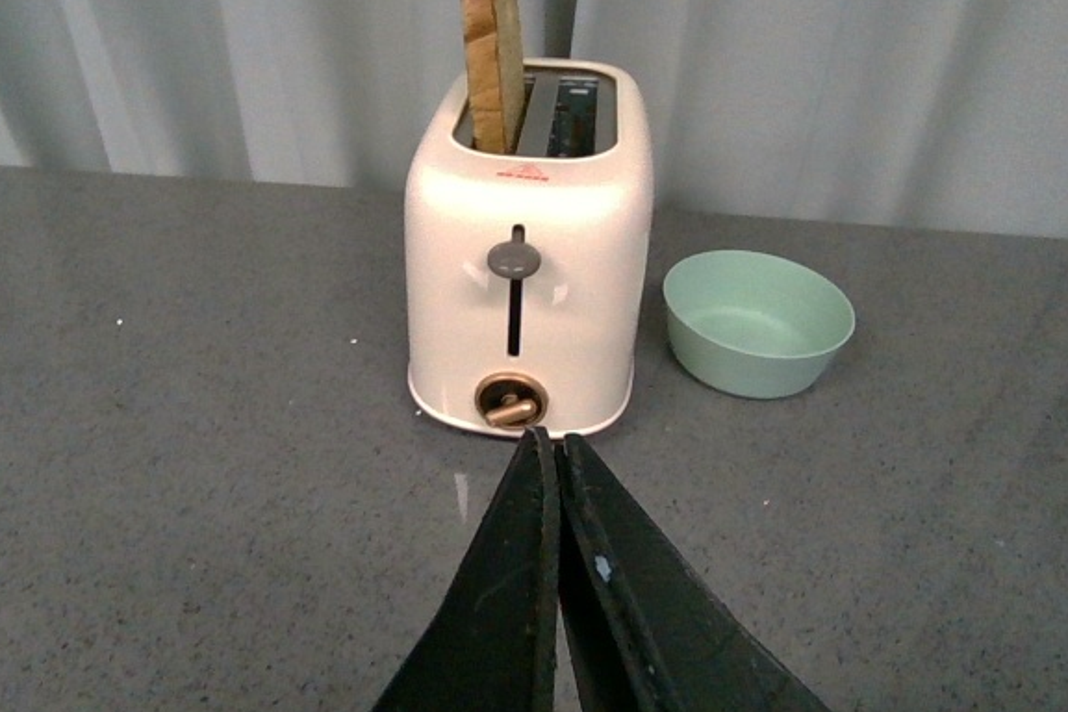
object width the mint-green bowl at pixel (759, 325): 4.5 in
line length the mint-green bowl at pixel (759, 325) to the cream toaster at pixel (529, 293): 9.7 in
nearest pick (the bread slice at pixel (492, 52), the mint-green bowl at pixel (759, 325)): The bread slice
camera-to-cream toaster at pixel (529, 293) distance: 14.1 in
